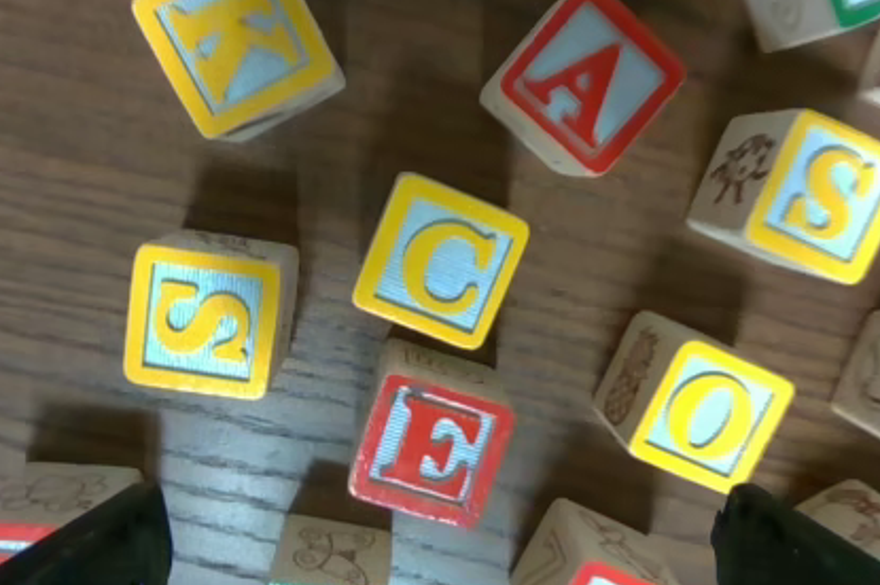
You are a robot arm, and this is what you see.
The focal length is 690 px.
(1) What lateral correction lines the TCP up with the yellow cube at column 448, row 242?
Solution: 0.003 m right
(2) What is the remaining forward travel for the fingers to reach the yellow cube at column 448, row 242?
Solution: about 0.061 m
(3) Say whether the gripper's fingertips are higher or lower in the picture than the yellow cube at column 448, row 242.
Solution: lower
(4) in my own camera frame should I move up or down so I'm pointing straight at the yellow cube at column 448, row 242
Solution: up
